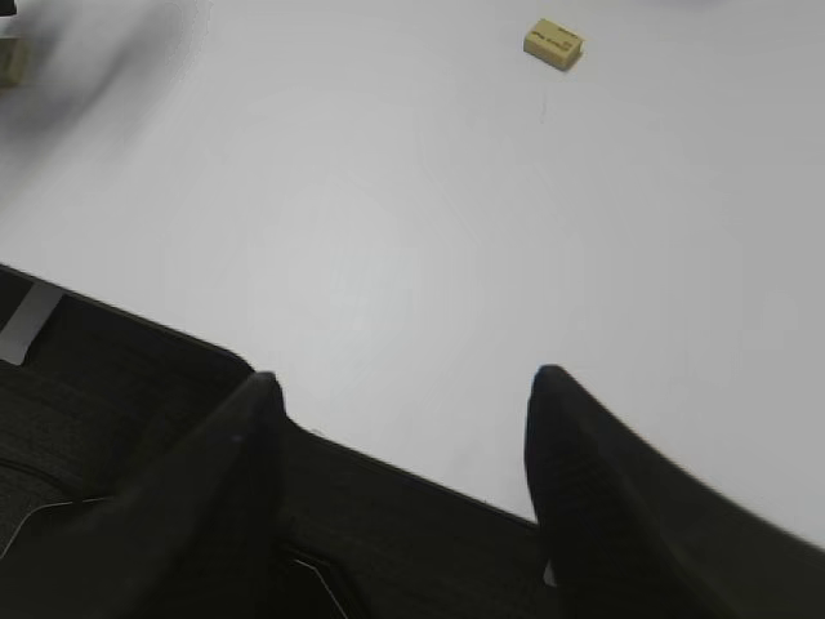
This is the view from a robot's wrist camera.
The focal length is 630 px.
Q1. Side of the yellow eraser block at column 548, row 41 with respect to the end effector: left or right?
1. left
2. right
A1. 2

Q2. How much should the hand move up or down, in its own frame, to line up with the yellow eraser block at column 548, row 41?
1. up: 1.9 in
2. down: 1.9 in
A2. 1

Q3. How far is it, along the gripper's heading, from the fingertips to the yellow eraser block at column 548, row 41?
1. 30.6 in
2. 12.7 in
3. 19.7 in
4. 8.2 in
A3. 2

